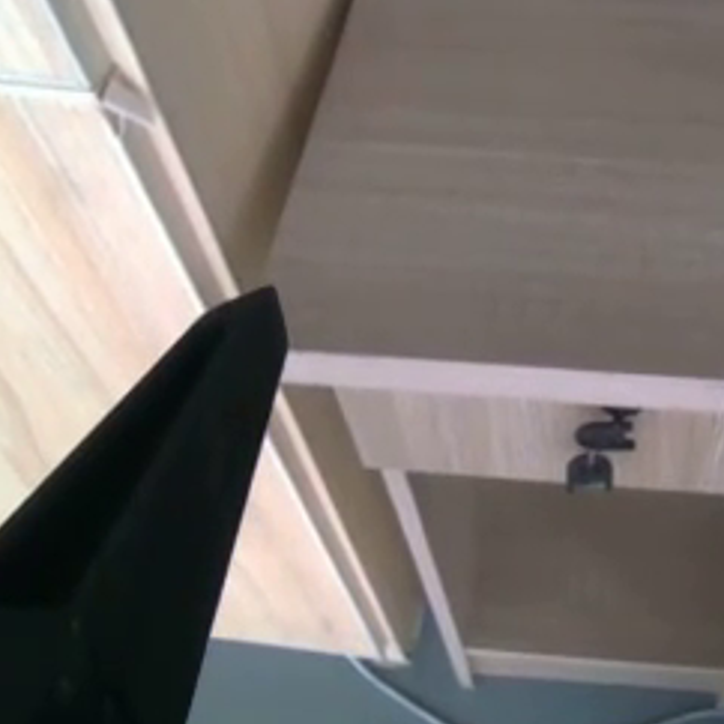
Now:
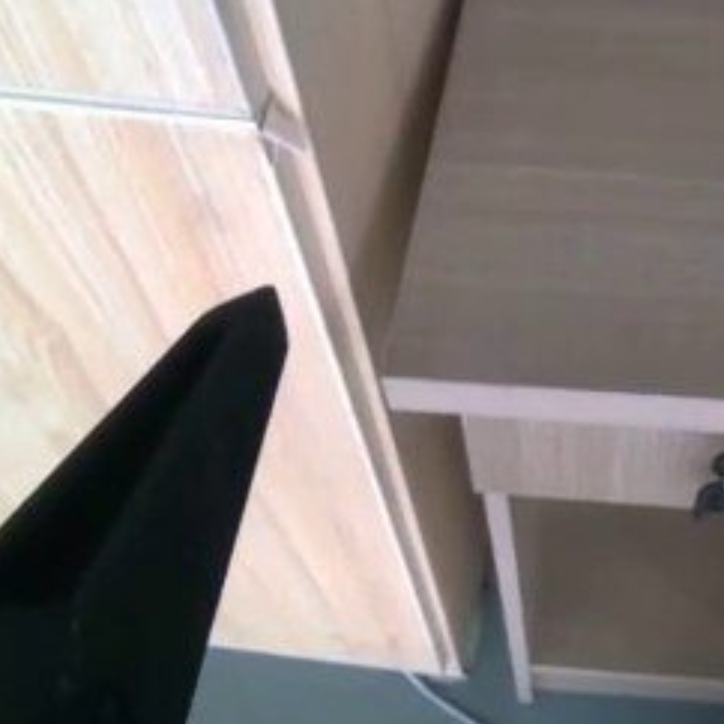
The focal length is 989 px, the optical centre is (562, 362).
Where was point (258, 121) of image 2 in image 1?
[98, 92]
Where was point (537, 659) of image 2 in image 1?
[470, 643]
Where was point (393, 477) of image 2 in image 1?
[299, 455]
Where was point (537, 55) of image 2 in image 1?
[426, 36]
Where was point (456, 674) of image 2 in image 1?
[397, 658]
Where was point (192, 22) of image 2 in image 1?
out of view
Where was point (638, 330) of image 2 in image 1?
[499, 302]
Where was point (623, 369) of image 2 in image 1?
[480, 339]
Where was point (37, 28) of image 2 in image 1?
out of view
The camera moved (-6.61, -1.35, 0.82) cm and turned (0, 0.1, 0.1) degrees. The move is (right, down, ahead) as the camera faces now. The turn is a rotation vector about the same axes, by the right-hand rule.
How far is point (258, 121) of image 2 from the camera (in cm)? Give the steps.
Match in image 1: (98, 92)
Lens distortion: small
Corrected for the turn = (98, 92) rotated by (0, -0.1, -0.1) degrees = (95, 93)
Parallax in x = 95 - 258 = -163 px
Pixels from centre = 95 - 562 = -467 px
Depth = (focal length * move right - pixels from centre * move ahead) / parallax = (989 * (-6.61) - (-467) * 0.82) / (-163) = (-6537.29 - (-382.94)) / (-163) = -6154.35 / (-163) = 37.8 cm
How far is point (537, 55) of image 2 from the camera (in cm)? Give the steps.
Match in image 1: (426, 36)
Lens distortion: small
Corrected for the turn = (426, 36) rotated by (0, -0.1, -0.1) degrees = (424, 36)
Parallax in x = 424 - 537 = -113 px
Pixels from centre = 424 - 562 = -138 px
Depth = (focal length * move right - pixels from centre * move ahead) / parallax = (989 * (-6.61) - (-138) * 0.82) / (-113) = (-6537.29 - (-113.16)) / (-113) = -6424.13 / (-113) = 56.9 cm
